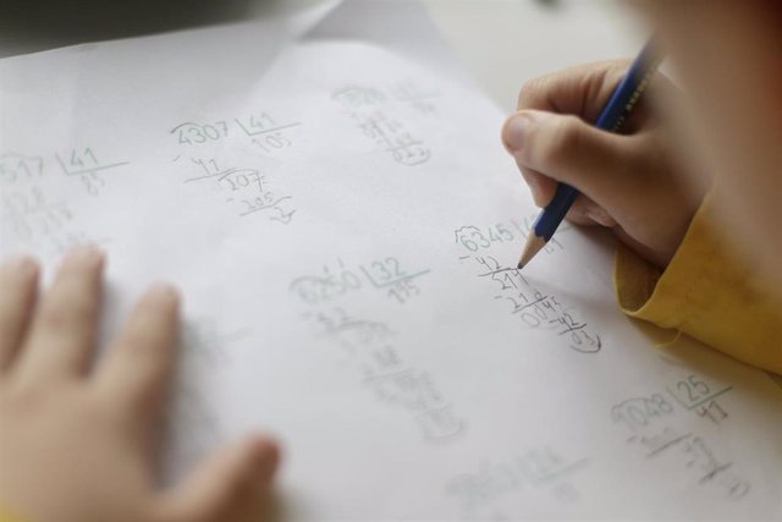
Judging by the image, how wide do you think the blue pencil is? (Unit: centimetres) Answer in a sentence. The width across the blue pencil works out to 0.7 centimetres.
Estimate depth: the blue pencil. (Unit: centimetres) Answer in a sentence. The distance from the camera to the blue pencil is 43.2 centimetres.
